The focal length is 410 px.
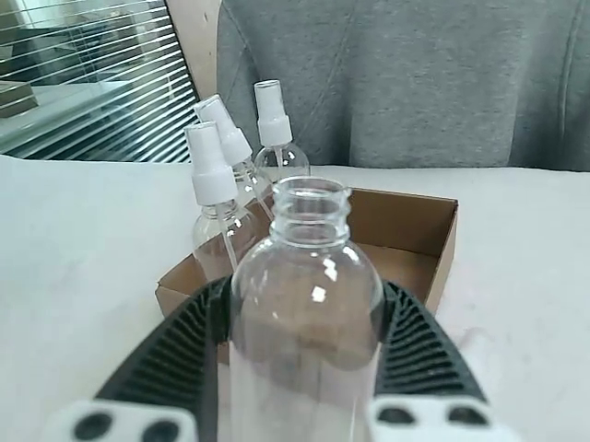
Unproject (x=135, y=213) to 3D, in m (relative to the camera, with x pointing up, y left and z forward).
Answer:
(0.009, 0.189, 0.471)

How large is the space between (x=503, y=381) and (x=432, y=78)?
0.988 ft

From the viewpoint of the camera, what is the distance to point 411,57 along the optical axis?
416 mm

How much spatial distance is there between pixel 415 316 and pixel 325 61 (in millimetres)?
406

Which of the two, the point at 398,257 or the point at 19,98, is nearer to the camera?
the point at 398,257

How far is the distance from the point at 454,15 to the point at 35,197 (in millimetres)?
532

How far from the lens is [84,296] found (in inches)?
14.06

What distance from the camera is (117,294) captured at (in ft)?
1.158

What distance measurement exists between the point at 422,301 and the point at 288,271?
21.6cm

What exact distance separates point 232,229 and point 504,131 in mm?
338

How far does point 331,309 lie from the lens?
0.109 m

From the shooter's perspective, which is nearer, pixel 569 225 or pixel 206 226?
pixel 206 226

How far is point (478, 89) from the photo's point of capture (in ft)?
1.377

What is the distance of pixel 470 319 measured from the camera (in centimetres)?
27.5

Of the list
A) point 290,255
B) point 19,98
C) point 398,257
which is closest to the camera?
point 290,255

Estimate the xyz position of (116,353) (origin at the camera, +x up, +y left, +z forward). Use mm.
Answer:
(-94, 132, 297)

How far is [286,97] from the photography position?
512 millimetres

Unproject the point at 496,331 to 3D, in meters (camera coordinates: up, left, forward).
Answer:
(-0.070, -0.123, 0.264)

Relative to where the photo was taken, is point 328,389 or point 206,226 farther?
point 206,226

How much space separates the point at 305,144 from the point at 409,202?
0.249 meters

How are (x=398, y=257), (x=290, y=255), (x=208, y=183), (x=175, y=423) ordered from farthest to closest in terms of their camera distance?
1. (x=398, y=257)
2. (x=208, y=183)
3. (x=290, y=255)
4. (x=175, y=423)

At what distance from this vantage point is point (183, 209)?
0.464 m

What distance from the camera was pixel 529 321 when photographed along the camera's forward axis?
26.8cm
